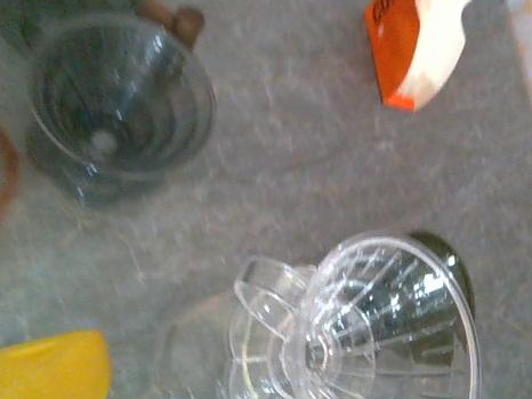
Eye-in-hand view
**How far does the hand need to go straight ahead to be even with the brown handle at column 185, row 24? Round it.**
24 centimetres

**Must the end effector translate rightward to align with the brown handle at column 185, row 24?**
No

